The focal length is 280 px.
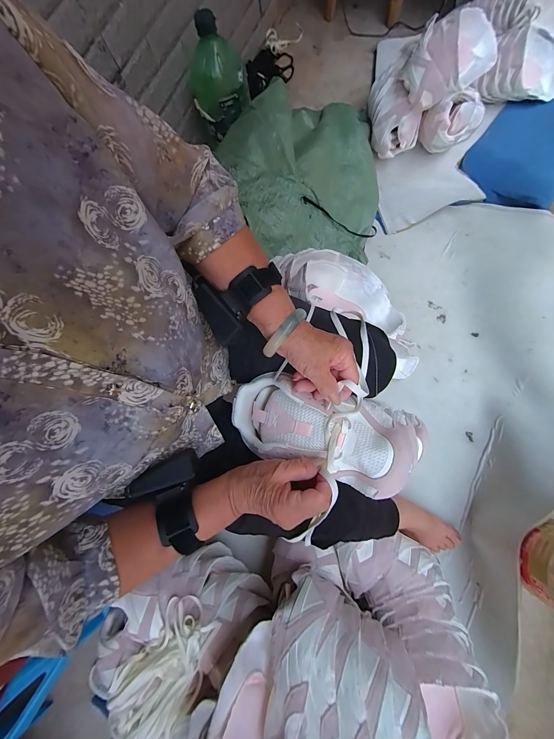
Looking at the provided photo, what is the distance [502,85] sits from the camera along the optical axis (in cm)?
78.2

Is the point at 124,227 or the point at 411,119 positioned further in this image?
the point at 411,119

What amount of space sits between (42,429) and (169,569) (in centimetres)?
55.3

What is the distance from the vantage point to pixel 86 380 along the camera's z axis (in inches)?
7.80

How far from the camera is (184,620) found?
0.54m

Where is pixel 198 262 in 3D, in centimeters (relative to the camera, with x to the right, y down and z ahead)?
(-8.5, -12.0, 30.1)

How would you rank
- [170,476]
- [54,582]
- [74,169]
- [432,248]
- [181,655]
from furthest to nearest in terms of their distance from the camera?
[432,248] > [181,655] > [170,476] > [54,582] > [74,169]

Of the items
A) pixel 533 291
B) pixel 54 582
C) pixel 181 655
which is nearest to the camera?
pixel 54 582

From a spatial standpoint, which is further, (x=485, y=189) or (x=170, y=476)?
(x=485, y=189)

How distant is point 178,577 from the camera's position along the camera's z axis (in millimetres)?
587

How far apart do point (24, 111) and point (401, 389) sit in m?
0.79

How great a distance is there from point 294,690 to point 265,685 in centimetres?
11.6

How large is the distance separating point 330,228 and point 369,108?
1.633ft

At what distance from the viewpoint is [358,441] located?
0.34 meters

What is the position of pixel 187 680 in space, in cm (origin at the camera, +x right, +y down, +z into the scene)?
(-16.9, 58.8, 56.7)

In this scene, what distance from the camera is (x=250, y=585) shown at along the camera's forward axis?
632 millimetres

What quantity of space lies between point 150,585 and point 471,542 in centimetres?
72.7

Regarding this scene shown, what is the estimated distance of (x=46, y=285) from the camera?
0.16 meters

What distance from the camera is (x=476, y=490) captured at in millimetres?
702

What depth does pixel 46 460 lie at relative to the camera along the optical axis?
0.657 ft

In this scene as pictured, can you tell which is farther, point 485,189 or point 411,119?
point 485,189

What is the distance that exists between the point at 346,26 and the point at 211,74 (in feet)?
2.68

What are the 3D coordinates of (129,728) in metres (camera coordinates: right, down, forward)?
(-0.261, 0.637, 0.539)
